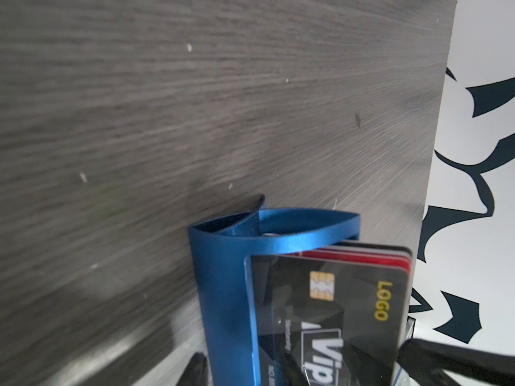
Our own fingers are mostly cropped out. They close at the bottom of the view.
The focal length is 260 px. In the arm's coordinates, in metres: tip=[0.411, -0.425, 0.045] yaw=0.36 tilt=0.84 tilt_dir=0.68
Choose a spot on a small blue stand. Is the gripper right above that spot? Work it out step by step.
Small blue stand: pixel (221, 301)
Going straight down, the gripper lands at: (221, 363)
Error right in the image ≈ 0.000 m
Error up in the image ≈ 0.025 m
Image right, in the arm's axes = (cos(yaw), sin(yaw)) = (cos(0.36), sin(0.36)) = (0.936, 0.352)
Image up, in the arm's axes = (-sin(yaw), cos(yaw)) = (-0.352, 0.936)
Move = error right × image right + error up × image up = 0.000 × (0.936, 0.352) + 0.025 × (-0.352, 0.936) = (-0.009, 0.023) m
Goal = tip + move = (0.411, -0.425) + (-0.009, 0.023) = (0.402, -0.402) m
Distance to move = √((-0.009)² + 0.023²) = 0.025 m
Lined up (within 0.02 m)? 0.025 ≥ 0.02, so no
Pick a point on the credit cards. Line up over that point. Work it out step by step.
Credit cards: pixel (333, 305)
Going straight down, the gripper lands at: (221, 363)
Error right in the image ≈ 0.024 m
Error up in the image ≈ 0.024 m
Image right, in the arm's axes = (cos(yaw), sin(yaw)) = (cos(0.36), sin(0.36)) = (0.936, 0.352)
Image up, in the arm's axes = (-sin(yaw), cos(yaw)) = (-0.352, 0.936)
Move = error right × image right + error up × image up = 0.024 × (0.936, 0.352) + 0.024 × (-0.352, 0.936) = (0.014, 0.031) m
Goal = tip + move = (0.411, -0.425) + (0.014, 0.031) = (0.425, -0.394) m
Distance to move = √(0.014² + 0.031²) = 0.034 m
Lined up to begin with (within 0.02 m)? 0.034 ≥ 0.02, so no
